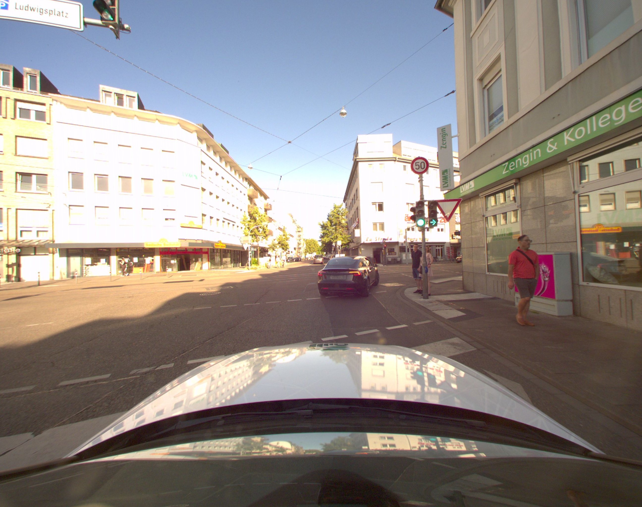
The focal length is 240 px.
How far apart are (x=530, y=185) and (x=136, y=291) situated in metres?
15.2

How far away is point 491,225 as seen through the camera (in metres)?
7.66

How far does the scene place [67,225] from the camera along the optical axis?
21.9m

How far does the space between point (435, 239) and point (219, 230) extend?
3343 cm

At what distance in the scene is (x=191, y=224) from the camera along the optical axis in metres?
26.3

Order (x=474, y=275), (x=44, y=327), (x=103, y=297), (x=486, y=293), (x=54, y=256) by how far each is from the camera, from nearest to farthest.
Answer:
(x=44, y=327), (x=486, y=293), (x=474, y=275), (x=103, y=297), (x=54, y=256)

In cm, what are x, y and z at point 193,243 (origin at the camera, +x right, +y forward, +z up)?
(-1356, 2458, 87)

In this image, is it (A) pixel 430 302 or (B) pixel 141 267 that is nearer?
(A) pixel 430 302

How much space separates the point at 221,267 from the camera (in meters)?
32.5

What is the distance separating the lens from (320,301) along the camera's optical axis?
307 inches

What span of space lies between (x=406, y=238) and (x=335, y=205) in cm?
1291

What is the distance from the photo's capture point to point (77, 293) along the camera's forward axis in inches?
434

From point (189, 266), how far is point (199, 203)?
11.2 m

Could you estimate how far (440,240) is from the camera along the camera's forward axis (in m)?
40.5

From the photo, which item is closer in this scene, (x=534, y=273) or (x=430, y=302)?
(x=534, y=273)

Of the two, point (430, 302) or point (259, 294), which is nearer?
point (430, 302)

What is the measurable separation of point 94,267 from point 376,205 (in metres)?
34.3

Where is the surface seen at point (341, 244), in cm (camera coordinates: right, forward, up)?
(235, 3519, 110)

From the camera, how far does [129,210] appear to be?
78.4 feet

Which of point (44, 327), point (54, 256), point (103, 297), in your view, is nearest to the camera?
point (44, 327)

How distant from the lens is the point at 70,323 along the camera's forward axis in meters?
5.60

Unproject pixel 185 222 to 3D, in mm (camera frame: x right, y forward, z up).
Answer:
(-15112, 25977, 3157)

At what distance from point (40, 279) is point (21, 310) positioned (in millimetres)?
21108
